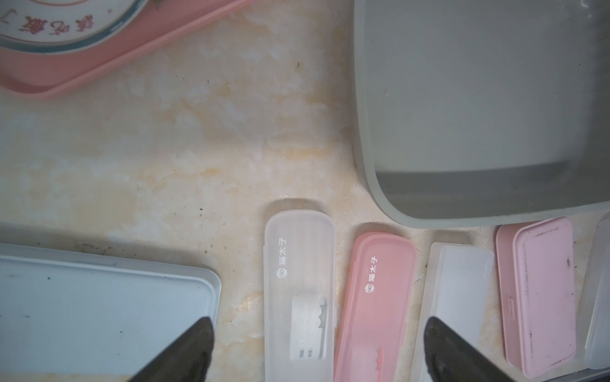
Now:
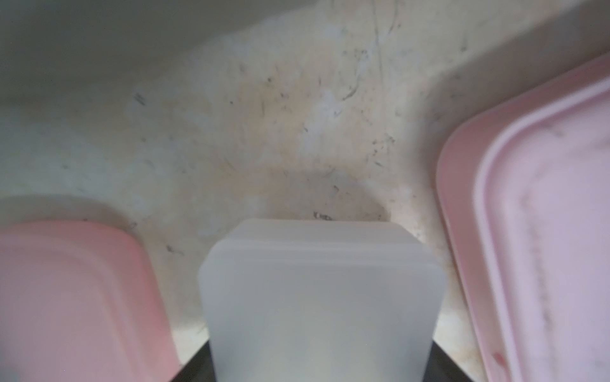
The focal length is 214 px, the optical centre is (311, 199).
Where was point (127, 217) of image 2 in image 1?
[409, 235]
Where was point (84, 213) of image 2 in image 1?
[397, 231]
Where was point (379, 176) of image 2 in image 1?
[480, 234]
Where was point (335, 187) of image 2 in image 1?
[469, 235]
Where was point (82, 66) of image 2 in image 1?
[418, 190]
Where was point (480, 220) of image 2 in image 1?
[513, 248]
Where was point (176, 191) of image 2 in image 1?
[426, 229]
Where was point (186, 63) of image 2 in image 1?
[442, 195]
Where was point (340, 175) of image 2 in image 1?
[471, 232]
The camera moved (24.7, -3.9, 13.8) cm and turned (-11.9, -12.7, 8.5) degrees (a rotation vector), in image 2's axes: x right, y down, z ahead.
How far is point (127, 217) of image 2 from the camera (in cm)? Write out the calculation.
Match in image 1: (409, 235)
Lens distortion: small
With the camera's turn undone = (409, 235) rotated by (11.9, 12.7, -8.5) degrees = (475, 171)
Shift in x = 475 - 127 = 348 px
Pixels from centre = 475 - 311 = 164 px
Depth = (focal length · move right - pixels from centre · move ahead) / shift = (214 · 24.7 - 164 · 13.8) / 348 = (5285.8 - 2263.2) / 348 = 3022.6 / 348 = 8.7 cm
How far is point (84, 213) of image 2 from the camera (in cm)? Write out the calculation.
Match in image 1: (397, 231)
Lens distortion: small
With the camera's turn undone = (397, 231) rotated by (11.9, 12.7, -8.5) degrees = (459, 169)
Shift in x = 459 - 84 = 375 px
Pixels from centre = 459 - 311 = 148 px
Depth = (focal length · move right - pixels from centre · move ahead) / shift = (214 · 24.7 - 148 · 13.8) / 375 = (5285.8 - 2042.4) / 375 = 3243.4 / 375 = 8.6 cm
